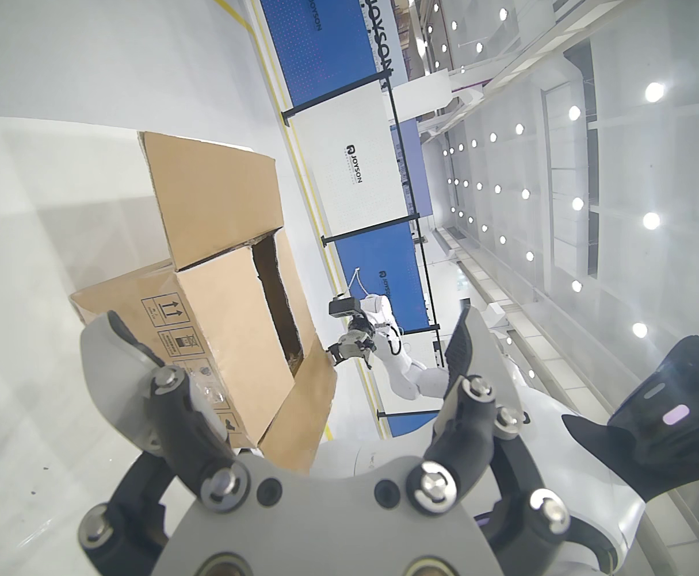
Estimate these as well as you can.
Estimate depth: the surface at 616,205.
A: 1092 cm
B: 222 cm
C: 642 cm
D: 377 cm
D
Now find how far the surface at 213,140 is from the surface at 290,104.
A: 161 cm
B: 75 cm
A
Would you say the surface at 290,104 is behind the surface at 255,105, depth-wise, from the camera's view?
A: No
B: Yes
B
How far into the scene is the surface at 136,302, counting from the camera?
A: 86 cm
B: 48 cm
C: 155 cm
D: 27 cm
D
Give the depth of the surface at 157,262 relative to the camera.
A: 173 cm
B: 20 cm
C: 41 cm
D: 84 cm
C
Find the depth of the surface at 213,140.
A: 272 cm
B: 687 cm
C: 171 cm
D: 432 cm
C
Please tell me the depth of the surface at 458,354 as seen from the camera.
A: 11 cm
B: 7 cm
A
